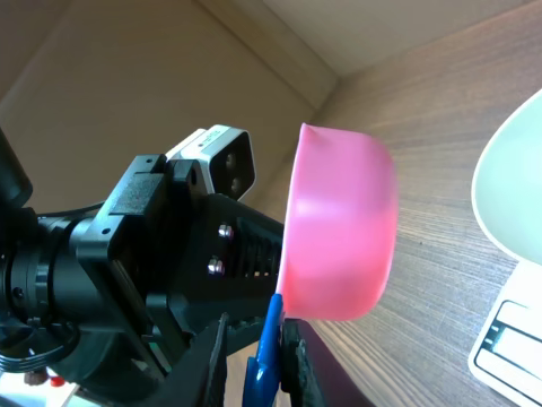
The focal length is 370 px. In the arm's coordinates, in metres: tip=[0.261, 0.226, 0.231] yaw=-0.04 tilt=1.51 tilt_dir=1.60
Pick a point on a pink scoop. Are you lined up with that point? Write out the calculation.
Pink scoop: at (339, 235)
Going straight down, the gripper lands: below the image
Offset right in the image ≈ 0.026 m
Offset up in the image ≈ 0.026 m
Image right, in the arm's axes = (cos(yaw), sin(yaw)) = (cos(-0.04), sin(-0.04)) = (0.999, -0.040)
Image up, in the arm's axes = (-sin(yaw), cos(yaw)) = (0.040, 0.999)
Move = offset right × image right + offset up × image up = 0.026 × (0.999, -0.040) + 0.026 × (0.040, 0.999) = (0.027, 0.025) m
New position = tip + move = (0.261, 0.226) + (0.027, 0.025) = (0.288, 0.251) m
Length of the move = √(0.027² + 0.025²) = 0.037 m
Lined up (within 0.02 m)? 0.037 ≥ 0.02, so no
